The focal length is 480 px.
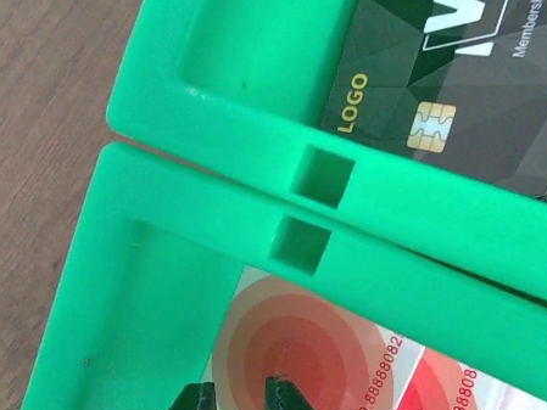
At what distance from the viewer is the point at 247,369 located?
0.436 ft

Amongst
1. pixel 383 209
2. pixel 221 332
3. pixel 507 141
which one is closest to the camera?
pixel 383 209

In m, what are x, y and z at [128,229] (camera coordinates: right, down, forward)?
(-0.024, 0.004, 0.079)

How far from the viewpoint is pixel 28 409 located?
8.3 centimetres

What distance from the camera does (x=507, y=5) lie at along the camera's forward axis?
0.380ft

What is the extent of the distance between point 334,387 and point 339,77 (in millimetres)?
82

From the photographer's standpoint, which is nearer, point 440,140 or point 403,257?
point 403,257

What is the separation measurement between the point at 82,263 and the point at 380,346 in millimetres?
79

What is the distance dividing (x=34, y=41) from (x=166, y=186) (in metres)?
0.134

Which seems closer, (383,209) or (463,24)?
(383,209)

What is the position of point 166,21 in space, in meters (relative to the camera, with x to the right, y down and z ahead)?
(-0.017, -0.028, 0.075)

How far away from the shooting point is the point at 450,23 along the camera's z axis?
119 millimetres

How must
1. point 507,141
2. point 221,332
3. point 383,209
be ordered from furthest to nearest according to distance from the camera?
point 221,332 > point 507,141 > point 383,209

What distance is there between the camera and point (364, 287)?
6.6 centimetres

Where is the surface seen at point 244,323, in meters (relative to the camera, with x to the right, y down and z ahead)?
(-0.008, 0.034, 0.135)

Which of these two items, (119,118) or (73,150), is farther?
(73,150)

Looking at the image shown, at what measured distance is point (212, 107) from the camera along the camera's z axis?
7.1 cm

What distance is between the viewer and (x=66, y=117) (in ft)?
0.549

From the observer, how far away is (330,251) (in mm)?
67

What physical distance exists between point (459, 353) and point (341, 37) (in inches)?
3.61

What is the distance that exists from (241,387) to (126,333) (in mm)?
54

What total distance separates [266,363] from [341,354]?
0.070 ft

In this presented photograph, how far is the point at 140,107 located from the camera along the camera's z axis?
74 mm
